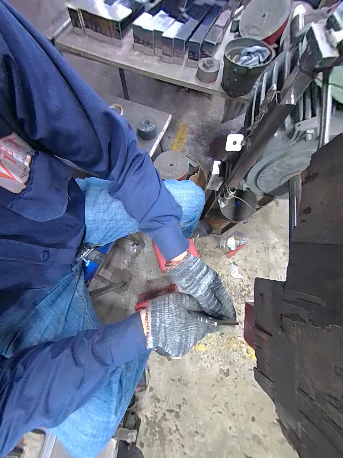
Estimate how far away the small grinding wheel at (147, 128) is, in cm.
71.2
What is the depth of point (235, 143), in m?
0.274
